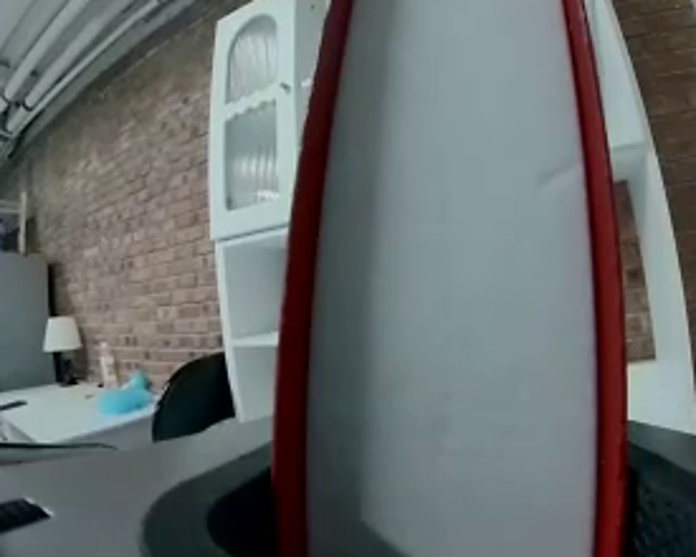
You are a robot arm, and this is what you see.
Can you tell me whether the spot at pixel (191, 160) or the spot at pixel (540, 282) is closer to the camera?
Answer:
The spot at pixel (540, 282)
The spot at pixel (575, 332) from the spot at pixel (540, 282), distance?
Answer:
Approx. 0.5 inches
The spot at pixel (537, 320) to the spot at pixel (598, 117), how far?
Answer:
Approx. 1.9 inches
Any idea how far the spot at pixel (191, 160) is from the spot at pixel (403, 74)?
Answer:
Approx. 67.1 inches
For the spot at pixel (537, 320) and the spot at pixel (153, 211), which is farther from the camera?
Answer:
The spot at pixel (153, 211)
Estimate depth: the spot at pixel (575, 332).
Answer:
Approx. 2.7 inches
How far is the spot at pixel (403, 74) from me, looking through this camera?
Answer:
Approx. 3.1 inches
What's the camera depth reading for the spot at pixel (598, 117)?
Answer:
Approx. 2.7 inches
